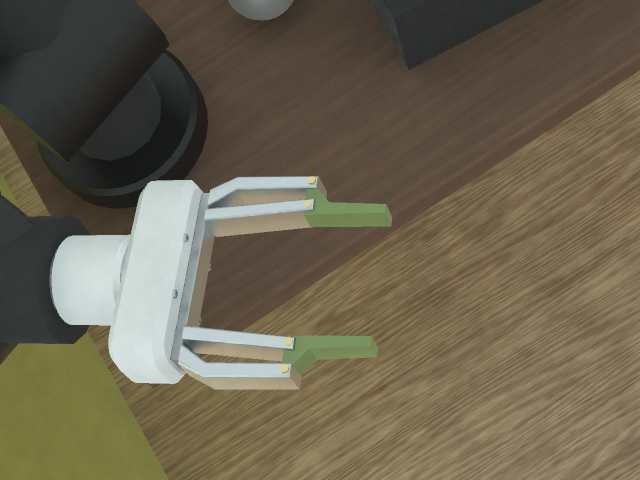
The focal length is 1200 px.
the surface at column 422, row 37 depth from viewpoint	0.856 meters.
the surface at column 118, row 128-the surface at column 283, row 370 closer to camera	The surface at column 283, row 370.
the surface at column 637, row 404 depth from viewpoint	1.467 meters.
